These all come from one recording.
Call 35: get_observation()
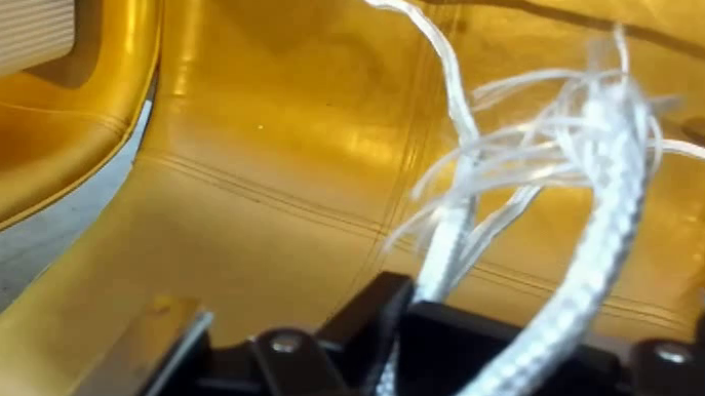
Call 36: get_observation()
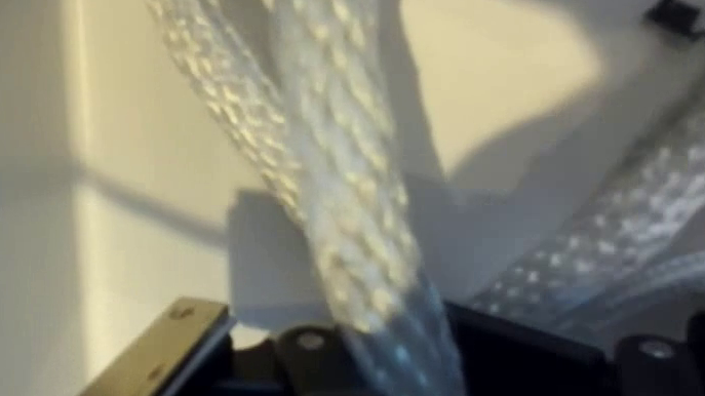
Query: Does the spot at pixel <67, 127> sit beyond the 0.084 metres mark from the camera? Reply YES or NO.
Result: YES
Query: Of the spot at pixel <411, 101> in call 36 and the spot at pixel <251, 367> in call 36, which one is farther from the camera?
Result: spot at pixel <411, 101> in call 36
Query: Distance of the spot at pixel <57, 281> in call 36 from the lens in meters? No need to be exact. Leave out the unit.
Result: 0.18
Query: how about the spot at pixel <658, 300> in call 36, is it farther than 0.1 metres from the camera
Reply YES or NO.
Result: YES
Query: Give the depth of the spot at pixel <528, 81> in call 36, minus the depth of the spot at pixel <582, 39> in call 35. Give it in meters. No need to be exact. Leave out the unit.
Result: -0.34
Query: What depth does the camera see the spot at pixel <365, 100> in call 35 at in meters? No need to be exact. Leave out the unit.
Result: 0.55
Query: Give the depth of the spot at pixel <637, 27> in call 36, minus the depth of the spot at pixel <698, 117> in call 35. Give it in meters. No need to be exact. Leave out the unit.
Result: -0.33
